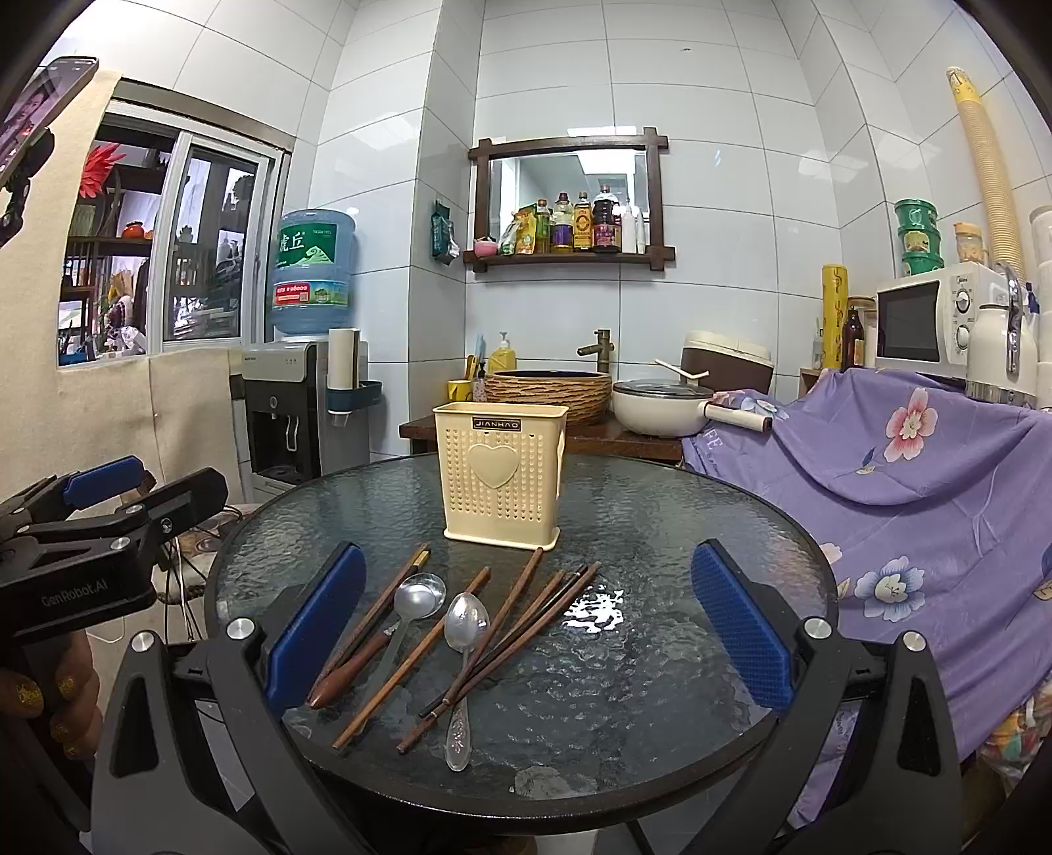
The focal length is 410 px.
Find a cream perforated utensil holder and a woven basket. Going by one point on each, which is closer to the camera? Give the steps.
Cream perforated utensil holder: pixel (498, 452), depth ≈ 42.9 cm
Woven basket: pixel (578, 390), depth ≈ 107.3 cm
Depths: 42.9 < 107.3
Closer to the camera: cream perforated utensil holder
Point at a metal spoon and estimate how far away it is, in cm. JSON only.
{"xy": [465, 619], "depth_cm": 28.4}
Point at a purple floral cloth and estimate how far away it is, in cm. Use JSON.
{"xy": [863, 458], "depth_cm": 65.0}
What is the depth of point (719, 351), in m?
1.078
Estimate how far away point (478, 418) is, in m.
0.427
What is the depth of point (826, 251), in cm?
110.1
